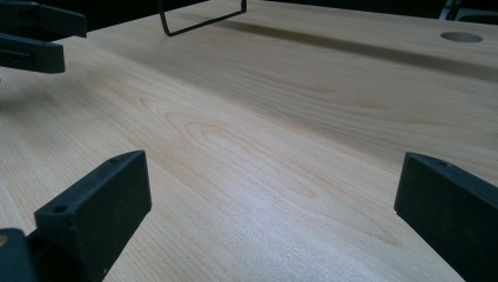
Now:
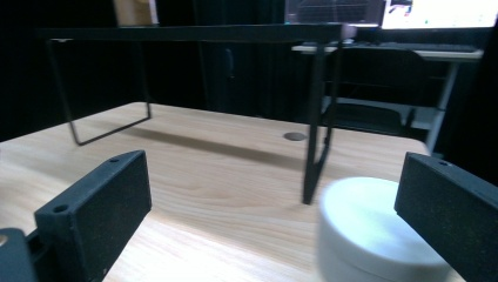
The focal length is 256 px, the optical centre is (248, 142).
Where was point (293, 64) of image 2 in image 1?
out of view
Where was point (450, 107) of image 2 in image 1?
out of view
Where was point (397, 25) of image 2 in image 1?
out of view
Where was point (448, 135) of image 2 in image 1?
out of view
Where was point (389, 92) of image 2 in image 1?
out of view
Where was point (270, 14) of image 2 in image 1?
out of view
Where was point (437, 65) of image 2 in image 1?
out of view
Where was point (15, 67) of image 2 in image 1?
out of view
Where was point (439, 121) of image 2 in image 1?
out of view
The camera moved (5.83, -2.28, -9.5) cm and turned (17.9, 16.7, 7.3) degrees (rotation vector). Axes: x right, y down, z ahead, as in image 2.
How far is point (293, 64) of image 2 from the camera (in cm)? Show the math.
Match in image 1: out of view, so can't triangulate
Estimated depth ~ 210.7 cm
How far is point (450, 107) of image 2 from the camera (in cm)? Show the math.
Match in image 1: out of view, so can't triangulate
Estimated depth ~ 158.9 cm
